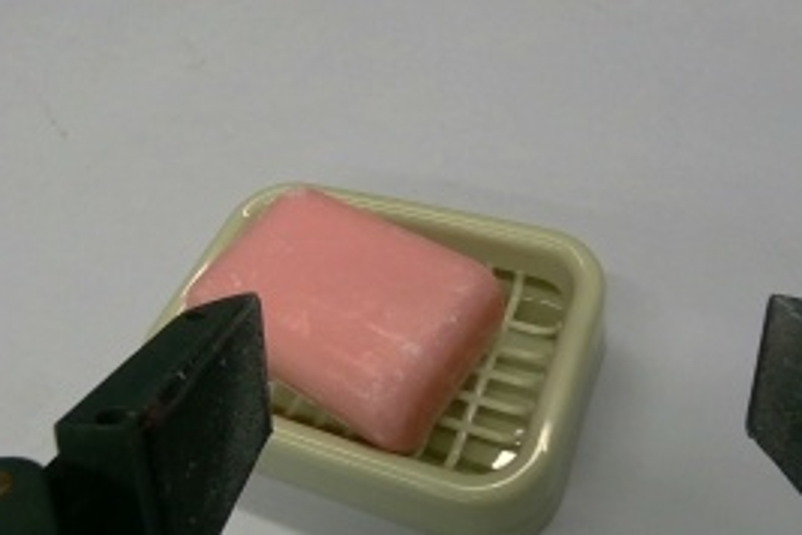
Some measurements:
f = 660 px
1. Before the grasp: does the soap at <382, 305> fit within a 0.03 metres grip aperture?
No
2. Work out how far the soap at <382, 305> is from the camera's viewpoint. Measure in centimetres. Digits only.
16.7
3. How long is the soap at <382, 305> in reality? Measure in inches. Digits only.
3.0
